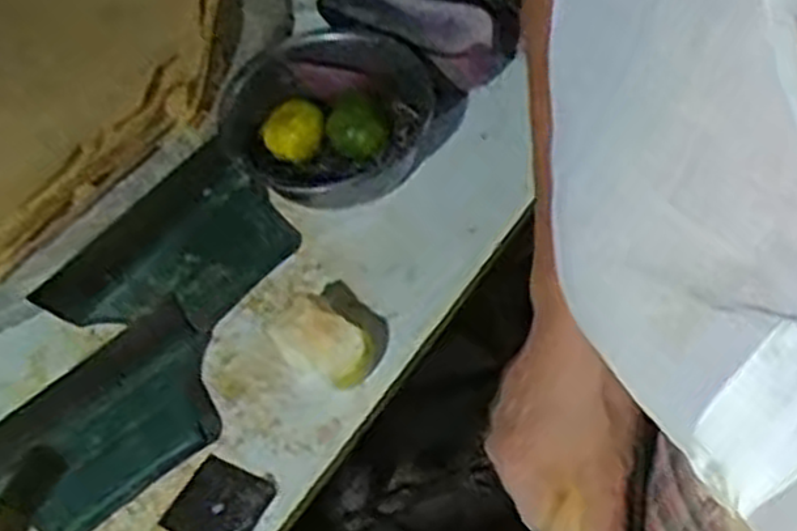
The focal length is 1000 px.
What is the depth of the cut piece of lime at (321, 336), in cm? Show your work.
Endpoints: (280, 310), (368, 376)
Real size ≈ 7.9 cm
Size in pixels = sqrt((368 - 280)^2 + (376 - 310)^2) = 110 px
Distance from the camera = focal length * real size / size in pixels = 1000 * 7.9 / 110 = 71.8 cm
